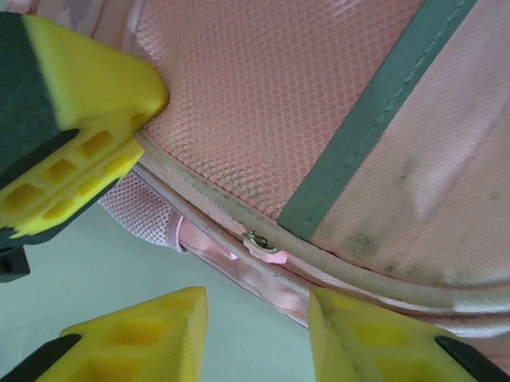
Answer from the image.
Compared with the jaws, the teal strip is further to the right in the image.
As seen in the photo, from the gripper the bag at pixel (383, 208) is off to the right.
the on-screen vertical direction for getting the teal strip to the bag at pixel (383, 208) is down
